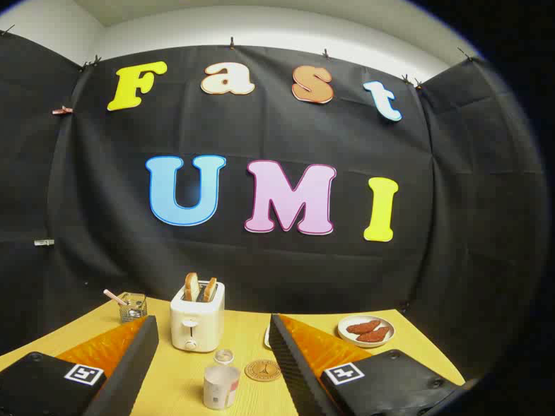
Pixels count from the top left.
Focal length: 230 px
Question: depth from camera for the point at [303, 112]
Measure in metres.
Answer: Roughly 0.938 meters

Question: is the point at [117, 280] closer than 0.4 meters to the camera
Yes or no?
Answer: No

Question: What depth would a depth sensor at the camera report for the point at [281, 59], in metres?
Answer: Roughly 0.960 meters

